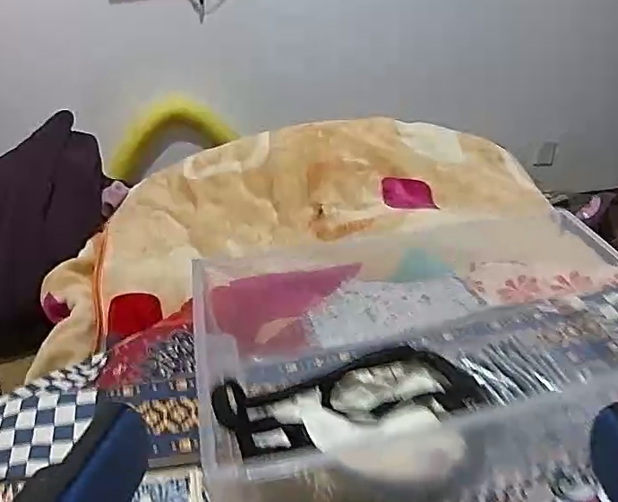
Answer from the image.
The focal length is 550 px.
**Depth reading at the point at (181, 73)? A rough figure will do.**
about 1.5 m

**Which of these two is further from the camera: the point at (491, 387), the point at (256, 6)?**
the point at (256, 6)

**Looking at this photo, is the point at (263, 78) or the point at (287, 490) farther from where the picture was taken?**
the point at (263, 78)

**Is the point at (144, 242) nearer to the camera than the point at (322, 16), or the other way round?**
the point at (144, 242)

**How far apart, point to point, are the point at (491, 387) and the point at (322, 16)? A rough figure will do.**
about 1.4 m

